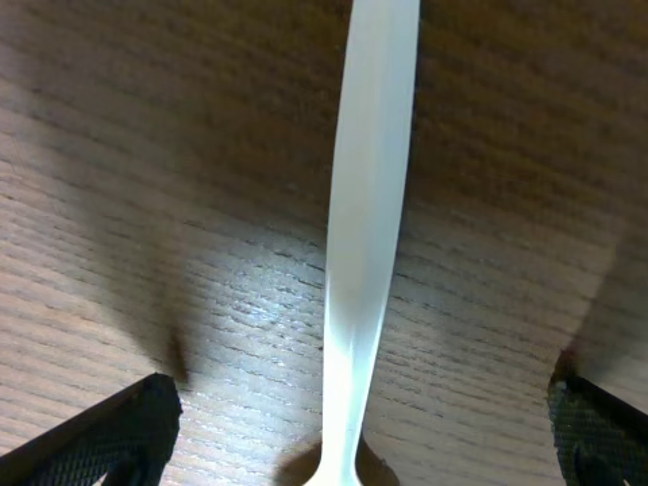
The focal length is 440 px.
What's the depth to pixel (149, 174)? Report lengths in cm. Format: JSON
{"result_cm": 7.3}
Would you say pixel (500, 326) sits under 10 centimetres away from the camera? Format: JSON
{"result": true}
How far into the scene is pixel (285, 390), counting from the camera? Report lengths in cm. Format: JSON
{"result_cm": 9.9}
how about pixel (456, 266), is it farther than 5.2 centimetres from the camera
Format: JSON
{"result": true}
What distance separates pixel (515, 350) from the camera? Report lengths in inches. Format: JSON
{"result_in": 3.4}
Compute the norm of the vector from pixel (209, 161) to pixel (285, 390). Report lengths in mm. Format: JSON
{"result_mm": 54}
